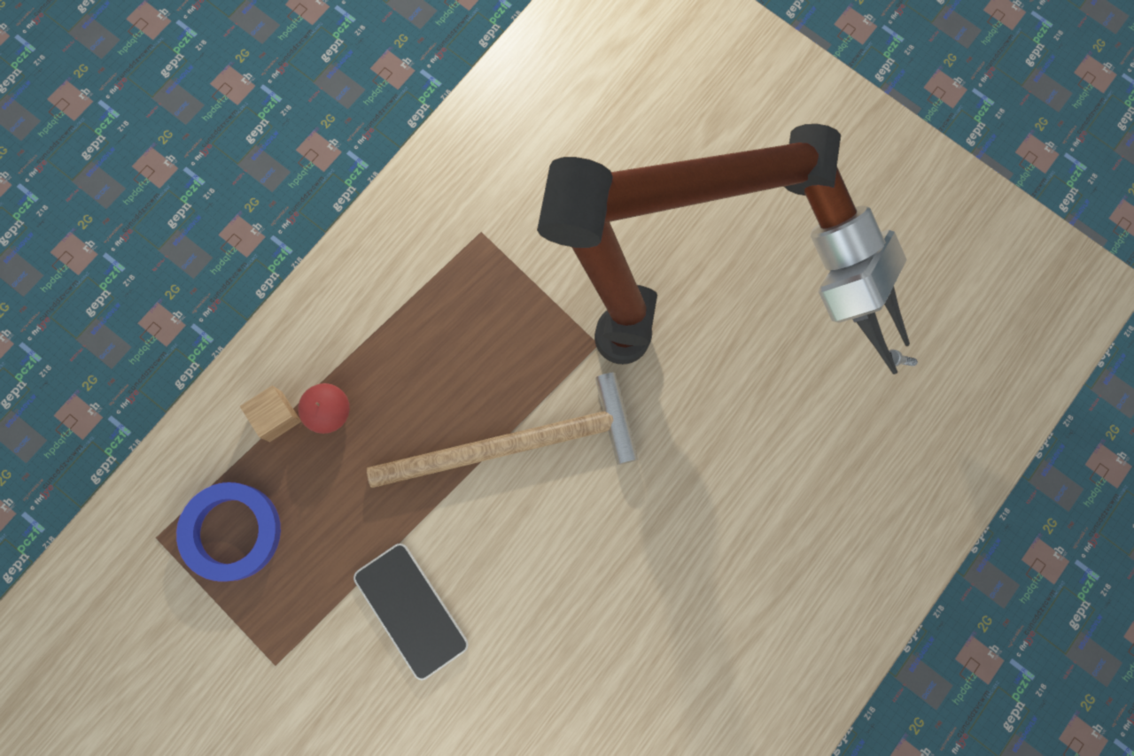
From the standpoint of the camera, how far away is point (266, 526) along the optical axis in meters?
1.11

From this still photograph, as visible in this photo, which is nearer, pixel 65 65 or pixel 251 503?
pixel 251 503

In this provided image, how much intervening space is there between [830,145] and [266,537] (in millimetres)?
766

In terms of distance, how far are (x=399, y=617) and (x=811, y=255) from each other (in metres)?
0.68

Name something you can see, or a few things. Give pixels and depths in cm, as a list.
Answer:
- phone [411, 612]: 111.0 cm
- cube [270, 413]: 111.2 cm

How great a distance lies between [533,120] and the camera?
1.24 metres

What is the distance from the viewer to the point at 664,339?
46.92 inches

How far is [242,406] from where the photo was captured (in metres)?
1.11

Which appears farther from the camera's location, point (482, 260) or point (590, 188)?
point (482, 260)

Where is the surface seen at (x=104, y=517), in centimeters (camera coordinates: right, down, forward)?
(-55.3, 16.7, 112.9)

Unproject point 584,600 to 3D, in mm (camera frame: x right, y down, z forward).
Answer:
(21, 266, 1128)

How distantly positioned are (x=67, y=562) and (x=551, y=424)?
0.59 metres

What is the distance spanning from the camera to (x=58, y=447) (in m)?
1.80

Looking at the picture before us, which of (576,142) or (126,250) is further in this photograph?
(126,250)

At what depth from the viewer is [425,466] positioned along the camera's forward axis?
1.13 meters

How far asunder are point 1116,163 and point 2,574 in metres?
2.35

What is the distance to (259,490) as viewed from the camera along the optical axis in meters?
1.14

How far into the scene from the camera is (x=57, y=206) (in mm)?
1887
